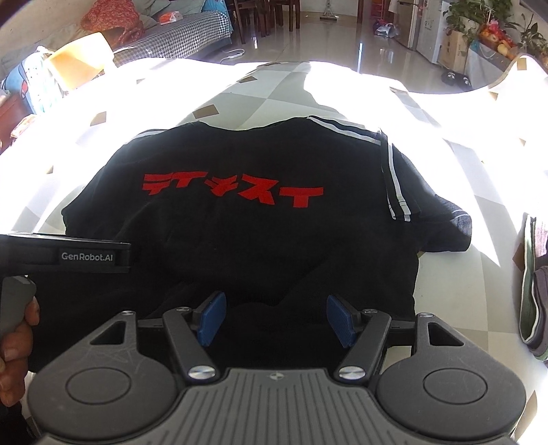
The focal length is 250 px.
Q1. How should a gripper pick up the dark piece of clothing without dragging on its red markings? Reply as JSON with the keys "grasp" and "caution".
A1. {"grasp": "pinch a loose edge of the fabric and lift slowly", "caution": "avoid pulling on the red markings"}

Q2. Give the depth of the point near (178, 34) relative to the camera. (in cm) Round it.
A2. 103

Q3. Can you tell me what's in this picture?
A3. A black garment with red markings is spread out on a light patterned surface in front of a black gripper, with a hand at the left edge and a leafy plant in the background.

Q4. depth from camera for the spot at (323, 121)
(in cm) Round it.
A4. 33

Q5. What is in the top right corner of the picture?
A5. A leafy green plant

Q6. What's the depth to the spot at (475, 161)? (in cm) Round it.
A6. 31

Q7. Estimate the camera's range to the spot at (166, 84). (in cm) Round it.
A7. 57

